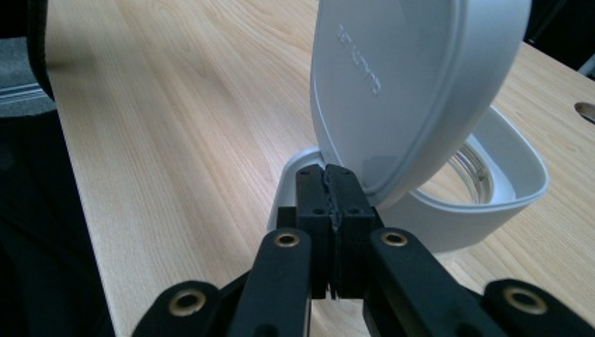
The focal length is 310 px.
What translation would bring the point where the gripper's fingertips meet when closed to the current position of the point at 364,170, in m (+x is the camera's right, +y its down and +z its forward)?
(0.014, -0.006, -0.009)

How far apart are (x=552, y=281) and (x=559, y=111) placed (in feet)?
0.791

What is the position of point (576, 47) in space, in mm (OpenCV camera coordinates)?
(1456, -632, 1586)

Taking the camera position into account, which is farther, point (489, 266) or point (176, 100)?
point (176, 100)

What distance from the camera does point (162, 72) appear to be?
0.988 ft

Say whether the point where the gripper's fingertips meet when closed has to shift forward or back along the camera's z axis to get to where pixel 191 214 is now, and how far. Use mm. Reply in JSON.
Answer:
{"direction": "forward", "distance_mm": 96}

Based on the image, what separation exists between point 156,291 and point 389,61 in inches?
6.79

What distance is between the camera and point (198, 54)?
330 millimetres

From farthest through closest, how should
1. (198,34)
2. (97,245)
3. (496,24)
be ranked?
(198,34) > (97,245) > (496,24)

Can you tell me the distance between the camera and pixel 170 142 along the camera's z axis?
24.6 centimetres

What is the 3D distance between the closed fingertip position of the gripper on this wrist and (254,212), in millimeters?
114

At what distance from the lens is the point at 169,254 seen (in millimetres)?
189

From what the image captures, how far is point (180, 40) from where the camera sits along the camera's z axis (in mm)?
342

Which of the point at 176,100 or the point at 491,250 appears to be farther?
the point at 176,100

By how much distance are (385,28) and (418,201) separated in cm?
5.2

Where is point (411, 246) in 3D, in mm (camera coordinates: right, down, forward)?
(25, 17, 68)

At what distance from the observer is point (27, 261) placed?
23.9 centimetres

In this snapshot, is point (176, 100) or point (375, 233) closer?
point (375, 233)

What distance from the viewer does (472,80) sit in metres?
0.063

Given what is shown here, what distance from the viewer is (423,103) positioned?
0.072m

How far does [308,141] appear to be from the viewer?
27.0 cm

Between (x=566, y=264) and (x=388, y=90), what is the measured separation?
0.243 metres

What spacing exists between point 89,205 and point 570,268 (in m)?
0.345

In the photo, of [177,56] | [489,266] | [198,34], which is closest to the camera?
[489,266]

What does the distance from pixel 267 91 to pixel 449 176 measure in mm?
187

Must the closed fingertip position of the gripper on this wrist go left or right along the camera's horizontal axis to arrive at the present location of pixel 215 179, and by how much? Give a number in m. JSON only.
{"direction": "left", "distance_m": 0.070}

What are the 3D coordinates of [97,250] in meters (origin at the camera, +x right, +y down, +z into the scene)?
(-0.122, 0.050, 0.185)
